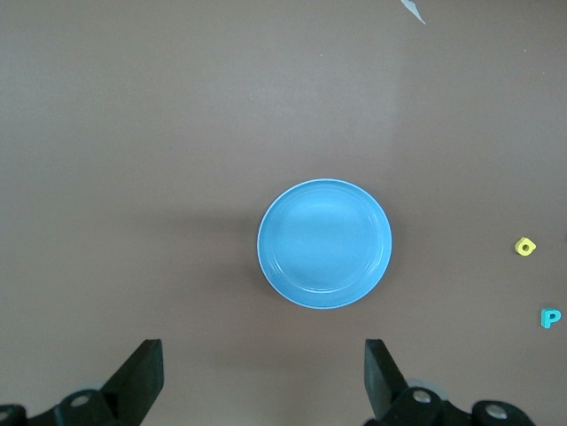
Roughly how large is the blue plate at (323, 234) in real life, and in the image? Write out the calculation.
Actual size ≈ 19.7 cm
Edges: (257, 244), (391, 244)
Apparent size = 391 - 257 = 134 px
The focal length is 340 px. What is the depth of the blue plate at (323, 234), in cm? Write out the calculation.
Depth = focal length * actual size / apparent size = 340 * 19.7 / 134 = 50.0 cm
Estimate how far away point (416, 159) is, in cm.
50.5
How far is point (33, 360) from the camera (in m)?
0.563
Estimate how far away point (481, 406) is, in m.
0.098
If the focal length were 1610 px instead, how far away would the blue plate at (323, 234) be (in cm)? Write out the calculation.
Depth = focal length * actual size / apparent size = 1610 * 19.7 / 134 = 236.7 cm
